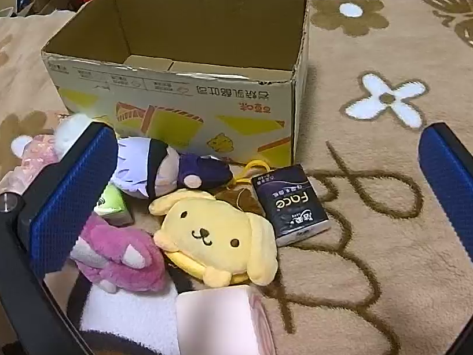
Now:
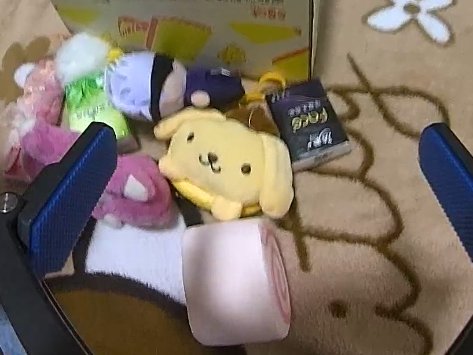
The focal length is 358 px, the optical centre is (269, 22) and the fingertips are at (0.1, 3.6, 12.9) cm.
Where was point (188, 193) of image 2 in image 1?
[181, 263]
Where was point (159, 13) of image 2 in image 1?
[156, 103]
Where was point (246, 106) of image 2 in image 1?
[234, 189]
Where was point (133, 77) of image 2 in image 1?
[131, 159]
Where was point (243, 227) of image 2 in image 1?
[233, 292]
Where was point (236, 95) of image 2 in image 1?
[225, 179]
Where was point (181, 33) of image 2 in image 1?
[175, 122]
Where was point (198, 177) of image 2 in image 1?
[190, 249]
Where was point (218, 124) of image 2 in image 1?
[209, 203]
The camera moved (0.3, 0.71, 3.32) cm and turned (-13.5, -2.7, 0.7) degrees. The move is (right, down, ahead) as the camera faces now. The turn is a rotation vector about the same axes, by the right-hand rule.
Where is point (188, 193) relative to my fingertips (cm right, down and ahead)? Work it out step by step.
Same point in image 1: (181, 263)
Lens distortion: too large to triangulate
Depth by eye ≈ 22.1 cm
Right of the camera ≈ -5.5 cm
Down from the camera ≈ 11.7 cm
Offset = (right, down, depth) − fingertips = (-5.5, 11.7, 22.1) − (0.1, 3.6, 12.9) = (-5.6, 8.1, 9.2) cm
Between the fingers? no
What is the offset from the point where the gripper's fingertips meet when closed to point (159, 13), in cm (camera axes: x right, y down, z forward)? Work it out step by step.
Same point in image 1: (156, 103)
Lens distortion: too large to triangulate
Depth by eye ≈ 26.8 cm
Right of the camera ≈ -8.5 cm
Down from the camera ≈ -0.8 cm
Offset = (right, down, depth) − fingertips = (-8.5, -0.8, 26.8) − (0.1, 3.6, 12.9) = (-8.6, -4.4, 13.9) cm
Between the fingers? no
